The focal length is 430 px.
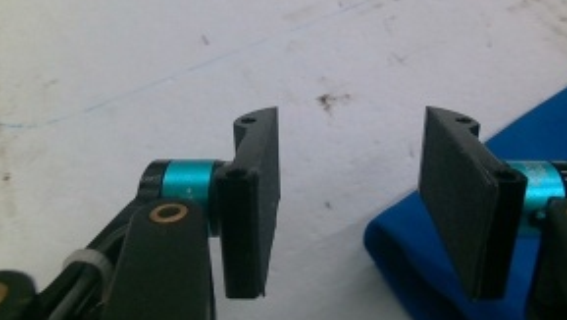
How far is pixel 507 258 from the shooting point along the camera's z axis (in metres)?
0.077

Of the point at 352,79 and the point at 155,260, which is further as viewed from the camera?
the point at 352,79

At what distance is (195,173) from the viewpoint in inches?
3.39

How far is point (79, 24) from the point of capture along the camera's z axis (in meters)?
0.182

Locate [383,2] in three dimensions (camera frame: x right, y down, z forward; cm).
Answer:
(4.8, -7.5, 19.8)

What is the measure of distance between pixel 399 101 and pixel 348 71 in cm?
2.5

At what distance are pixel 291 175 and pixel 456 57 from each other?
95 mm

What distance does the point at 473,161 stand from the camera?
0.262ft

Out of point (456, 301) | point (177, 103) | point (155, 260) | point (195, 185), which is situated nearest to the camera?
point (155, 260)

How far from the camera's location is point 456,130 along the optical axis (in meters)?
0.092

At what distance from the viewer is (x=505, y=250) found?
77 millimetres

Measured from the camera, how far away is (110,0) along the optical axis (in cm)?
19.0

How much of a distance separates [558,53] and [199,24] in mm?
165

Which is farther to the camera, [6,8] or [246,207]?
[6,8]

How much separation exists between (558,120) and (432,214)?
0.100 m

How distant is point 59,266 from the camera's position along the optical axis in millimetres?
133

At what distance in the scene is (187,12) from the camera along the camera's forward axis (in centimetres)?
18.9

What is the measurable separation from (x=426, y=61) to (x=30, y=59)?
6.37 inches

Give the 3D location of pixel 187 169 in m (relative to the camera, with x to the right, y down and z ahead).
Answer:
(-0.019, 0.002, 0.087)

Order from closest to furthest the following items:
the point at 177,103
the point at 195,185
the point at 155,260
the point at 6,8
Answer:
the point at 155,260, the point at 195,185, the point at 177,103, the point at 6,8

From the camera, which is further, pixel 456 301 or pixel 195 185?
pixel 456 301

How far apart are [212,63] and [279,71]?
27 millimetres

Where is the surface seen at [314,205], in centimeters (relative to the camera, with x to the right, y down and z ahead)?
(1.1, 1.5, 14.5)
